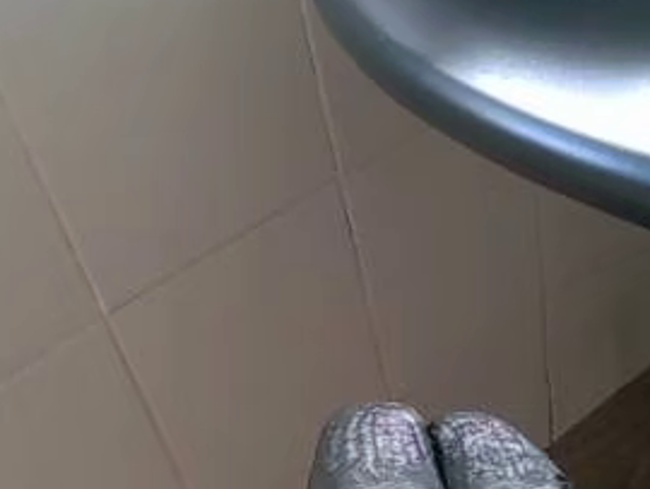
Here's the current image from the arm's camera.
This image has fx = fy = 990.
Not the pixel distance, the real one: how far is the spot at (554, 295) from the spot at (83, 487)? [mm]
distance from the spot at (554, 295) to the spot at (83, 487) is roughly 462 millimeters

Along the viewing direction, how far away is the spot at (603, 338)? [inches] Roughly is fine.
From where the picture was taken, the spot at (603, 338) is about 38 inches away.

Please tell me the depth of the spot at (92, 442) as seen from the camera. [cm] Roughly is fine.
From where the picture was taken, the spot at (92, 442) is about 63 centimeters away.

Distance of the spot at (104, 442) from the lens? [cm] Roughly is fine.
From the viewpoint of this photo, the spot at (104, 442) is 64 centimeters away.

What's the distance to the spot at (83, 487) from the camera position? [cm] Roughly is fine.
The depth of the spot at (83, 487) is 64 centimeters.

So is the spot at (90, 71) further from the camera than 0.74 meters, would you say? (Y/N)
N

